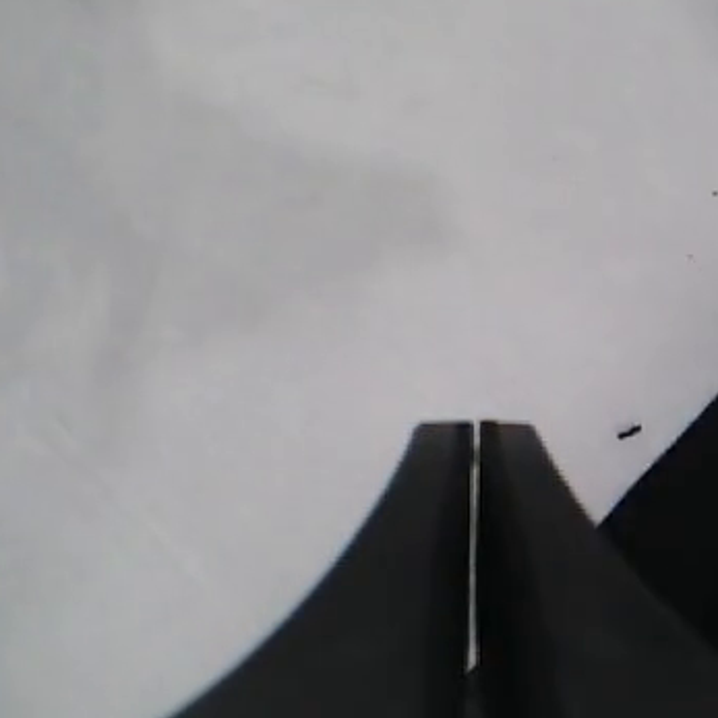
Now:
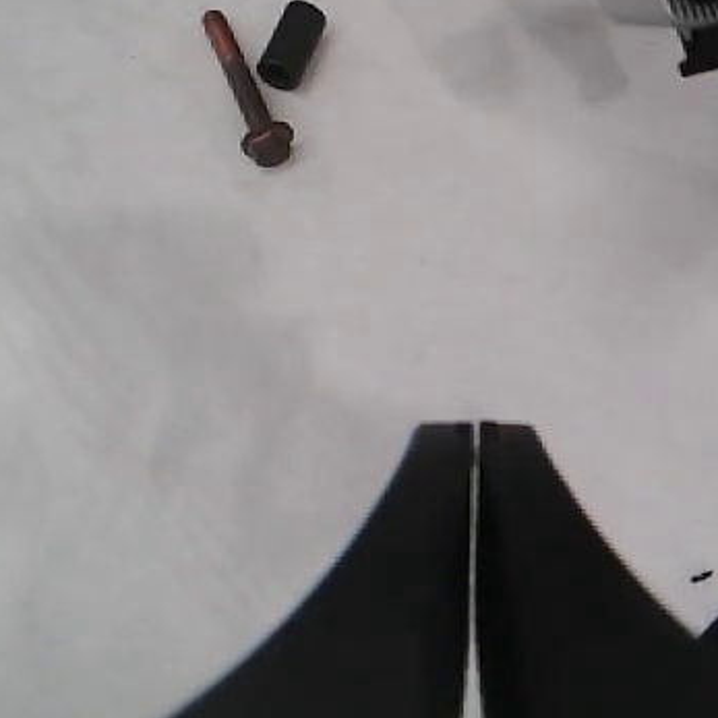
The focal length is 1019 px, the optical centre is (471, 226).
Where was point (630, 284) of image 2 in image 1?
[554, 102]
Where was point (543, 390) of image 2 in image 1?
[451, 234]
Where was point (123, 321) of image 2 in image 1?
out of view
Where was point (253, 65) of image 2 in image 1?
out of view
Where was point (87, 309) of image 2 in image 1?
out of view
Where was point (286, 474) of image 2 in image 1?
[150, 351]
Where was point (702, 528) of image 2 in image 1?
[627, 380]
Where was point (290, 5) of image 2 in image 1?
out of view
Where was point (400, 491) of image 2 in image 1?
on the gripper
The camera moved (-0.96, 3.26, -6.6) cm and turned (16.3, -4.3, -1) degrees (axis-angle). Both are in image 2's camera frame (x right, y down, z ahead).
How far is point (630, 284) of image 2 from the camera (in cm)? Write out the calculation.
Match in image 1: (554, 102)
Lens distortion: small
Without the rotation = (554, 102) rotated by (-16.3, 4.3, 1) degrees = (633, 397)
Shift in y = 397 - 284 = 113 px
Pixels from centre = 397 - 226 = 171 px
Depth = (focal length · move down - pixels from centre · move ahead) / shift = (1019 · 3.26 - 171 · (-6.6)) / 113 = (3321.94 - (-1128.6)) / 113 = 4450.54 / 113 = 39.4 cm
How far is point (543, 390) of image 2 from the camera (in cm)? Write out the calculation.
Match in image 1: (451, 234)
Lens distortion: small
Without the rotation = (451, 234) rotated by (-16.3, 4.3, 1) degrees = (526, 533)
Shift in y = 533 - 390 = 143 px
Pixels from centre = 533 - 226 = 307 px
Depth = (focal length · move down - pixels from centre · move ahead) / shift = (1019 · 3.26 - 307 · (-6.6)) / 143 = (3321.94 - (-2026.2)) / 143 = 5348.14 / 143 = 37.4 cm
